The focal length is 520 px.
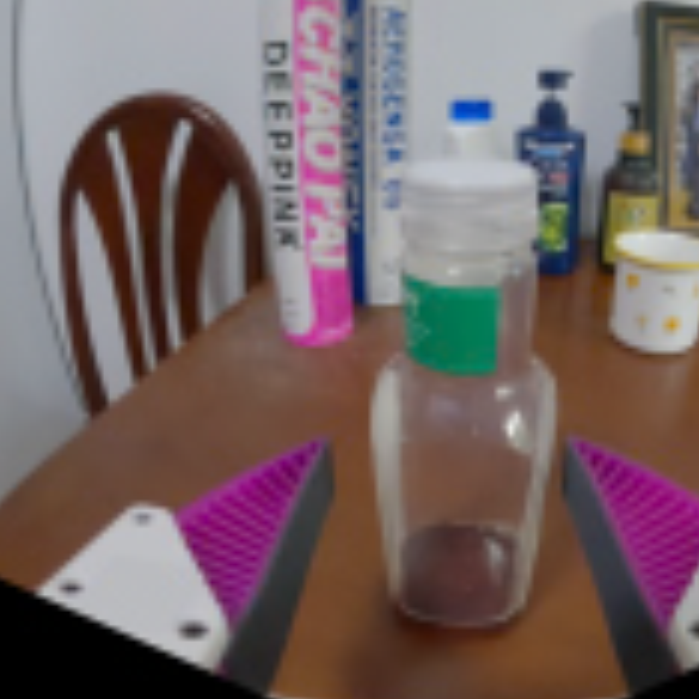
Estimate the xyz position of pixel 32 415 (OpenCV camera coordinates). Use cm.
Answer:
(-80.6, 20.5, 112.1)

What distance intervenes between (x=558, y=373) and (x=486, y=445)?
271 mm

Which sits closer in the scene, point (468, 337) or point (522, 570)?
point (468, 337)

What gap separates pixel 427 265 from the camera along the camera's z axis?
0.144 metres

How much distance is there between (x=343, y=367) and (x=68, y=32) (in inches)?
36.85

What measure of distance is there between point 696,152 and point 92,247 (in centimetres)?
106.5

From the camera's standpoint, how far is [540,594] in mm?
229

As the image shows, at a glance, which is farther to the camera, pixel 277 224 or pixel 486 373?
pixel 277 224

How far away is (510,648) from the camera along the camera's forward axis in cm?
20.5

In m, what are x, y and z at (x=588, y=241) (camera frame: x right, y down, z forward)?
(0.323, -0.140, 0.646)

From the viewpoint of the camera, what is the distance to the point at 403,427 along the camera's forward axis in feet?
0.540

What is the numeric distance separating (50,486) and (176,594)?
0.972 ft

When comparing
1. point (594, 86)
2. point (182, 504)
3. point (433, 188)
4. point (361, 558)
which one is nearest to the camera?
point (433, 188)

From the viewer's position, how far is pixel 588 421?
34.1cm

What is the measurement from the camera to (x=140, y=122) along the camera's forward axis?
0.683 meters

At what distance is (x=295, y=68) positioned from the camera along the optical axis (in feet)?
1.156

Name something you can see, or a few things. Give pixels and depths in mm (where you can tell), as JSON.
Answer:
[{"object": "pale yellow mug", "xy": [666, 295], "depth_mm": 367}, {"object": "brown wooden table", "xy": [140, 468], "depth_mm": 332}, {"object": "dark bottle", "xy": [552, 170], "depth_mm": 505}, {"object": "wooden chair", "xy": [152, 230], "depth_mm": 757}, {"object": "clear plastic bottle", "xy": [463, 433]}]

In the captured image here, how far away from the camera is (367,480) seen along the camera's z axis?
1.047 feet
